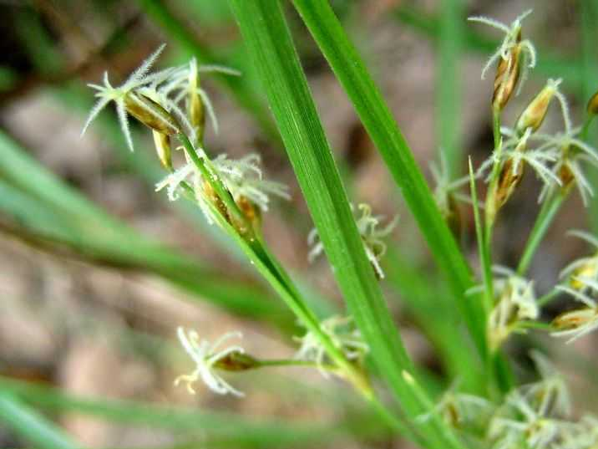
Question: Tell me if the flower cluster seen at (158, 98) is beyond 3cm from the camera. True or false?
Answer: true

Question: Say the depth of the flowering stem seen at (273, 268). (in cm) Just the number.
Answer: 8

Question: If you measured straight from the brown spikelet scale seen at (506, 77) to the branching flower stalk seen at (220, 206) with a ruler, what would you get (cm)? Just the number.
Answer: 2

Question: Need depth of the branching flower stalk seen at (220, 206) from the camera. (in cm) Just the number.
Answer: 8

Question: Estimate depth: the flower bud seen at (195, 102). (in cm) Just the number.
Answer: 8

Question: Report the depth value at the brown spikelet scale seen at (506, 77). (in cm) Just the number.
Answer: 8

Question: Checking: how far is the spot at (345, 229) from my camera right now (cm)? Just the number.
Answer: 8

